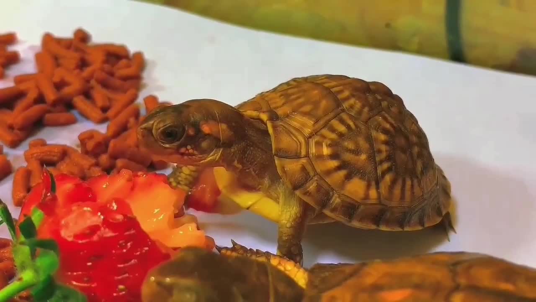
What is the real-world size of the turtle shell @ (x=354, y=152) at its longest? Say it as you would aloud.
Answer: four centimetres
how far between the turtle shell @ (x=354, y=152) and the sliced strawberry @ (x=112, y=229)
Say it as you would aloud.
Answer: five centimetres
